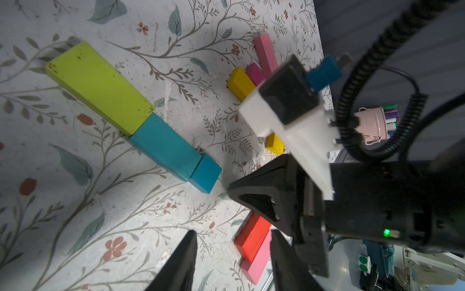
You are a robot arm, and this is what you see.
[request] Give your best guess for how wide the yellow block near column 80, row 70 is. (Unit: centimetres) Digits only.
[reply] 3.1
